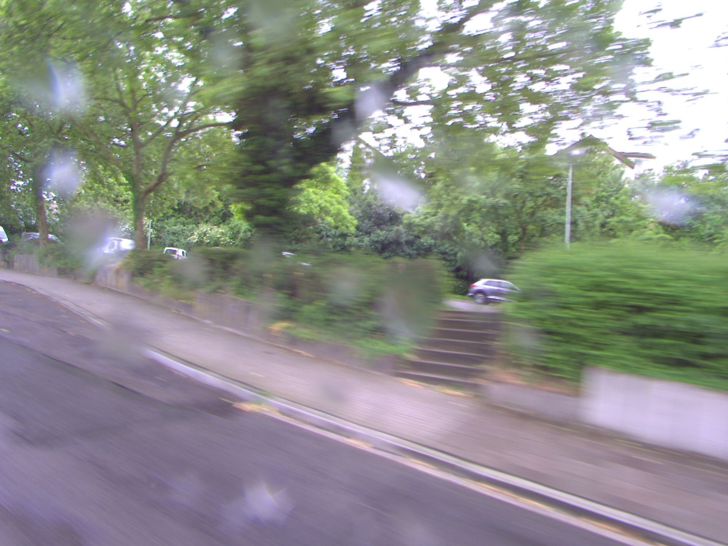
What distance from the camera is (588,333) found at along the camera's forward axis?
18.8 ft

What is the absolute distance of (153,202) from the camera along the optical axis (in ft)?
81.8

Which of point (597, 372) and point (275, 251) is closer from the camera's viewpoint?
point (597, 372)

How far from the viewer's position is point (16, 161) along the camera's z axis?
24608 mm

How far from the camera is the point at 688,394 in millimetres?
5060

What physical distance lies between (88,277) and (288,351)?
13117 mm

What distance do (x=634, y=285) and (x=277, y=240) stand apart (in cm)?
726

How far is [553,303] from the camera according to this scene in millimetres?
5876

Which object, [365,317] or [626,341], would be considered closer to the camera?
[626,341]

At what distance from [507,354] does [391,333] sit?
1.92 m

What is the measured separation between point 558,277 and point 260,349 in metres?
4.98

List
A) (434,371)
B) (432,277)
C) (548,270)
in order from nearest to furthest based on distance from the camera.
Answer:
(548,270), (434,371), (432,277)

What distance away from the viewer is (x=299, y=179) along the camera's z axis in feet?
33.8

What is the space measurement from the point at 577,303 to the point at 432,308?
3625 millimetres

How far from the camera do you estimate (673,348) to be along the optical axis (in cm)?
538

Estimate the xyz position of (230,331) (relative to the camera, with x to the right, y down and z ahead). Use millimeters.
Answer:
(-2826, 1199, 9477)

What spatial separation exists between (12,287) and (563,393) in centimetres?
1669

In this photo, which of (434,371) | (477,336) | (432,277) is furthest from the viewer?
(432,277)

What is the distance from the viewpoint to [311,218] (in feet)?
118

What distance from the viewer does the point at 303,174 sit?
10.1 metres

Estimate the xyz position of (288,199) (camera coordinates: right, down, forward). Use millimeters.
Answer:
(-1682, -1559, 9961)

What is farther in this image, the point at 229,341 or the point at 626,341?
the point at 229,341

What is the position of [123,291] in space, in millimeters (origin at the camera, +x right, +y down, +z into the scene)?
(-8192, 605, 15292)
